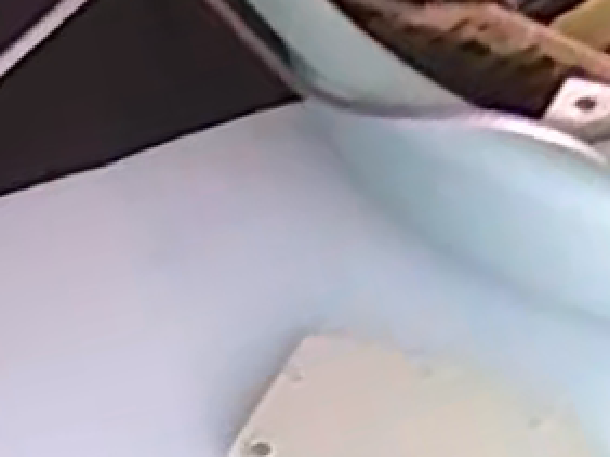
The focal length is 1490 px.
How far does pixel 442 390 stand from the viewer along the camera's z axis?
1.243 feet

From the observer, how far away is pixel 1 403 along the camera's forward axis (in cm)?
37.2

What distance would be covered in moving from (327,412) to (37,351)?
7.6 centimetres

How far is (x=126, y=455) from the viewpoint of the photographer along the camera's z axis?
1.199 feet

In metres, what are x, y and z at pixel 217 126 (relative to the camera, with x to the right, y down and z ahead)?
(-0.026, -0.030, 0.438)

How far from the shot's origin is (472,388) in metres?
0.379

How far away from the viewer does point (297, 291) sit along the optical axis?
396 millimetres

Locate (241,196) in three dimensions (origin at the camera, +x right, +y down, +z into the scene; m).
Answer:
(-0.018, -0.009, 0.418)

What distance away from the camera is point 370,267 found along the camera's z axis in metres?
0.399

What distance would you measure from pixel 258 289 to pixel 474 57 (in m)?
0.091

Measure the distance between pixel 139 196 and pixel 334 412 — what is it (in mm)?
88

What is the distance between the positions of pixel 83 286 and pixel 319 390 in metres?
0.070

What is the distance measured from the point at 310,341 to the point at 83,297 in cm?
6.2

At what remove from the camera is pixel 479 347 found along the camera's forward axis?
0.384 meters

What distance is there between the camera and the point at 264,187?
42.1cm

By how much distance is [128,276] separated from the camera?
1.310ft

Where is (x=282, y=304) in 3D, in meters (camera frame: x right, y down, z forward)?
(-0.006, 0.020, 0.394)
